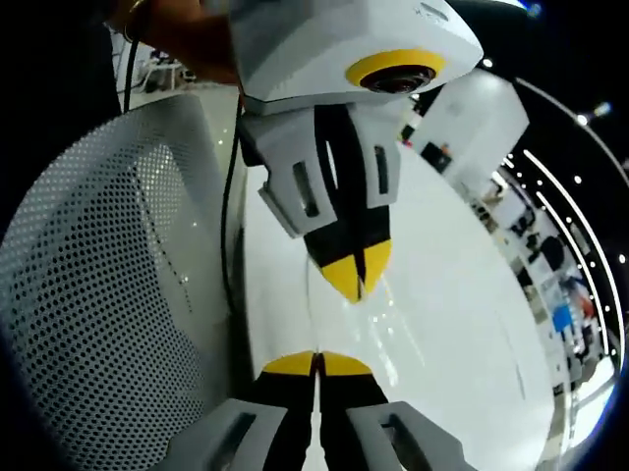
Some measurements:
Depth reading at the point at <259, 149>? 8.1 cm.
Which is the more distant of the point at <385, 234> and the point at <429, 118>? The point at <429, 118>.
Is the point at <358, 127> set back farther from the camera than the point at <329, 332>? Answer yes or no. No.
